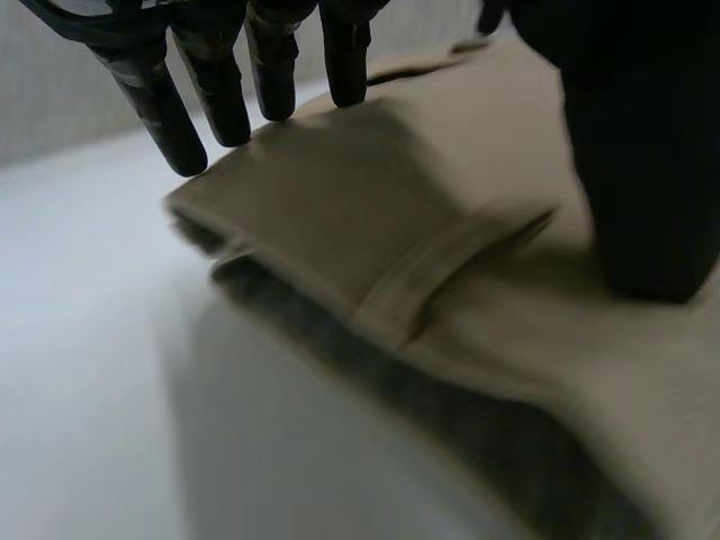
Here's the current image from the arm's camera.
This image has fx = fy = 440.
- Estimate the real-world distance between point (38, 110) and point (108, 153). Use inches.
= 3.7
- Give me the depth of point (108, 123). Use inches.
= 22.9
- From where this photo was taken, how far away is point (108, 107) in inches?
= 22.6
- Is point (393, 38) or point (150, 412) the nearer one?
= point (150, 412)
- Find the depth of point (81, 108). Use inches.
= 22.0
